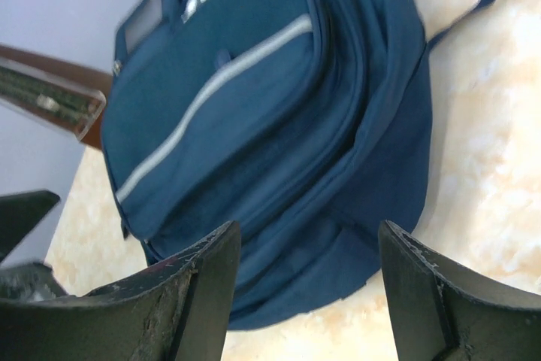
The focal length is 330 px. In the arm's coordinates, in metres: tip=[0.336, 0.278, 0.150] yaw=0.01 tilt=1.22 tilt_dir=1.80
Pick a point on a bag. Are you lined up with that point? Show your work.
Bag: at (266, 125)
Where the gripper would land if lowered straight down: (374, 244)
Gap right in the image ≈ -0.039 m
Gap up in the image ≈ 0.066 m
Image right, in the arm's axes = (cos(yaw), sin(yaw)) = (cos(0.01), sin(0.01)) = (1.000, 0.010)
Image up, in the arm's axes = (-sin(yaw), cos(yaw)) = (-0.010, 1.000)
Move = gap right × image right + gap up × image up = -0.039 × (1.000, 0.010) + 0.066 × (-0.010, 1.000) = (-0.040, 0.066) m
Goal = tip + move = (0.336, 0.278) + (-0.040, 0.066) = (0.296, 0.344) m
Length of the move = √((-0.040)² + 0.066²) = 0.077 m
Lined up (within 0.02 m)? 0.077 ≥ 0.02, so no
